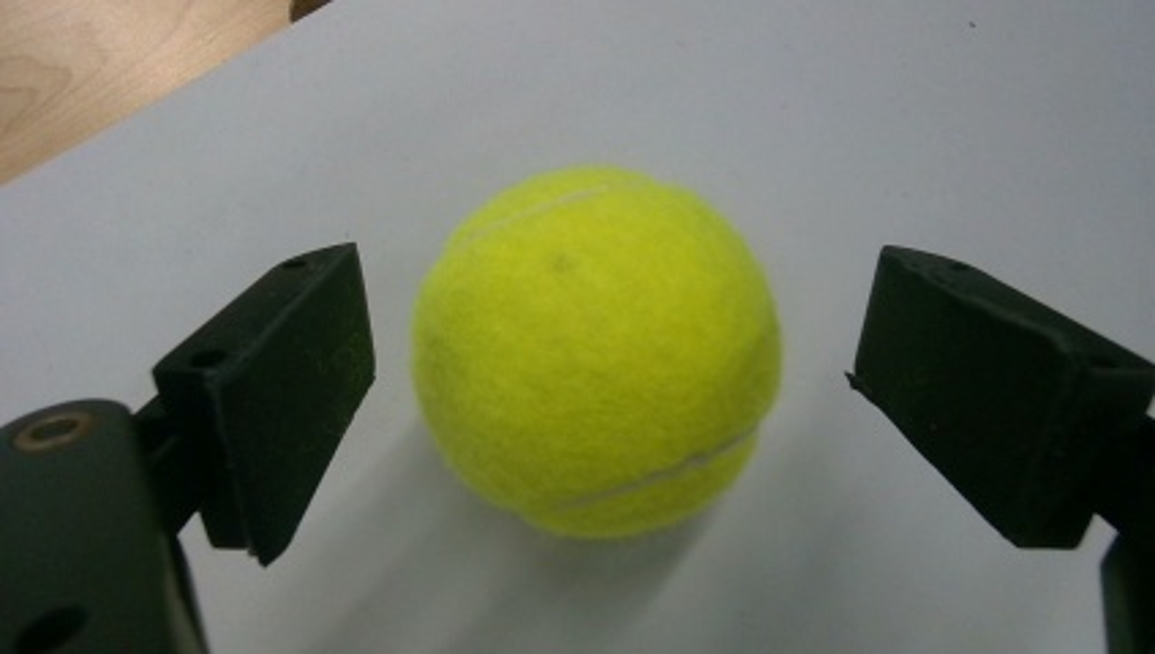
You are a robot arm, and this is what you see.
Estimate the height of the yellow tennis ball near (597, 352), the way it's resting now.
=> 6.3 centimetres
